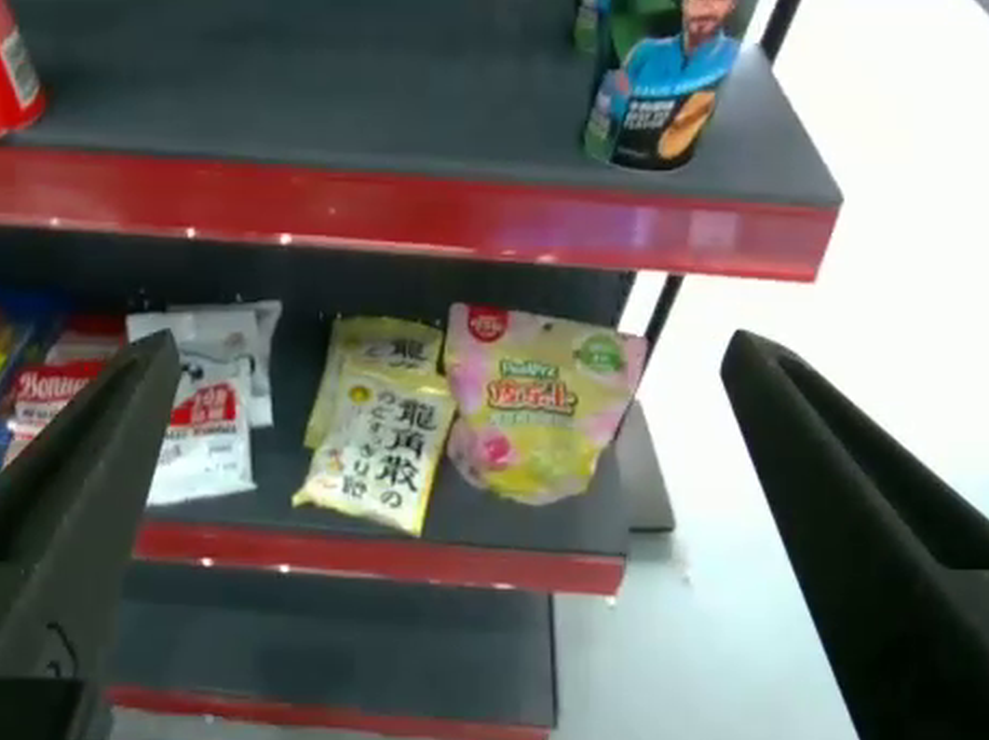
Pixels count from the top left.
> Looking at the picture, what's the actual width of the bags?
0.117 m.
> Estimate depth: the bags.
0.750 m.
